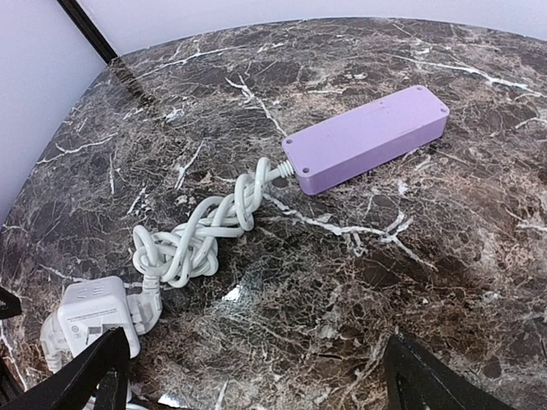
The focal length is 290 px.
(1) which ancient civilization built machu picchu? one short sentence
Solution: the inca built machu picchu.
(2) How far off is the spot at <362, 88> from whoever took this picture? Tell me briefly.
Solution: About 30.9 cm from the camera.
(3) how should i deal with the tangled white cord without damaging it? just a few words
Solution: loosen it gently, don't yank
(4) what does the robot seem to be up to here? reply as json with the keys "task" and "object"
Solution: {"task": "probably untangling or handling", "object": "knotted white cord"}
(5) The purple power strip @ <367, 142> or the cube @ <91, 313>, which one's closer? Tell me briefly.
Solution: The cube.
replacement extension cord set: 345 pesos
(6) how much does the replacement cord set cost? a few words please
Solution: 345 pesos
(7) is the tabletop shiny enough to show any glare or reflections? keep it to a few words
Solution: yes, a few bright glints
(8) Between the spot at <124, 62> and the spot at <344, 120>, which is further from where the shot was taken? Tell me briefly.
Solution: That would be the spot at <124, 62>.
